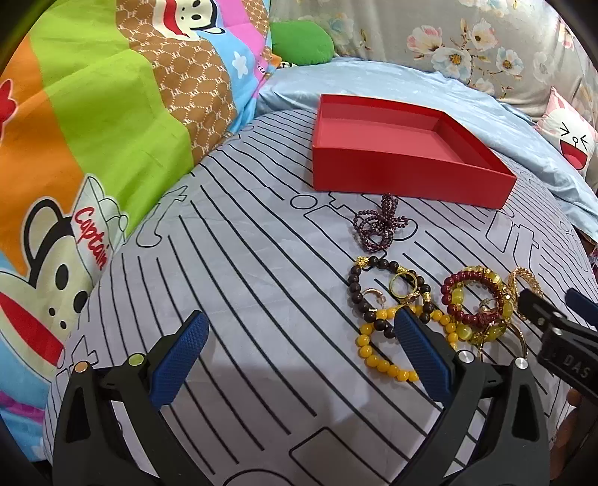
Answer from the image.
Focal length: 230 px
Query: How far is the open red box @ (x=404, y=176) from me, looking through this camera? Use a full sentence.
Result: From where the picture was taken, the open red box @ (x=404, y=176) is about 0.197 meters away.
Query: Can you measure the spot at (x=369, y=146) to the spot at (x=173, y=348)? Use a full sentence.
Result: In the real scene, the spot at (x=369, y=146) and the spot at (x=173, y=348) are separated by 0.319 meters, point to point.
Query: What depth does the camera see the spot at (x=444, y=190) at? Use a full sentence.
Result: From the viewpoint of this photo, the spot at (x=444, y=190) is 0.200 meters away.
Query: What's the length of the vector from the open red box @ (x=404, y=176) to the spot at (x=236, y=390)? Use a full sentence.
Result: Measured point to point, the open red box @ (x=404, y=176) and the spot at (x=236, y=390) are 0.221 meters apart.
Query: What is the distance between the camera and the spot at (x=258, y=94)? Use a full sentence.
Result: The distance between the camera and the spot at (x=258, y=94) comes out to 0.422 meters.
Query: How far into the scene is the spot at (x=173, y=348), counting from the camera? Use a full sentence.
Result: From the lens, the spot at (x=173, y=348) is about 0.077 meters away.
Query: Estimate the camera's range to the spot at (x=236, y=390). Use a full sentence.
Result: From the viewpoint of this photo, the spot at (x=236, y=390) is 0.112 meters away.
